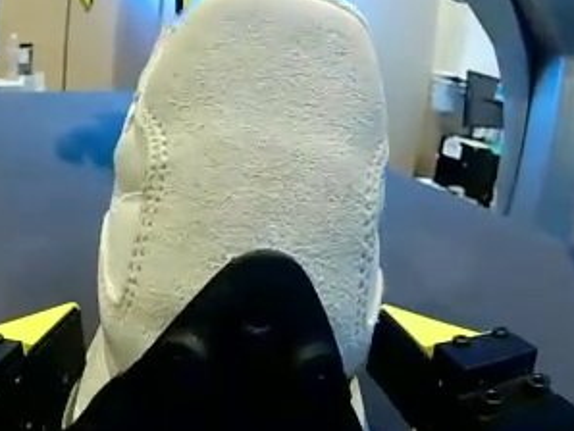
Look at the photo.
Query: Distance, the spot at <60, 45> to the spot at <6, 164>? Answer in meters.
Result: 1.942 meters
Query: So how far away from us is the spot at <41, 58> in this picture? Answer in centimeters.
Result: 177.2 centimeters.
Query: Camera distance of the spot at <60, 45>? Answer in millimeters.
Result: It's 1786 millimeters away.
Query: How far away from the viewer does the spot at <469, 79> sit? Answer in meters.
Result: About 2.413 meters.
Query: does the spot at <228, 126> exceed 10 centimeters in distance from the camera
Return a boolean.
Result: false
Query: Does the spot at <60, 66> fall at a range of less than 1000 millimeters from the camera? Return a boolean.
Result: false
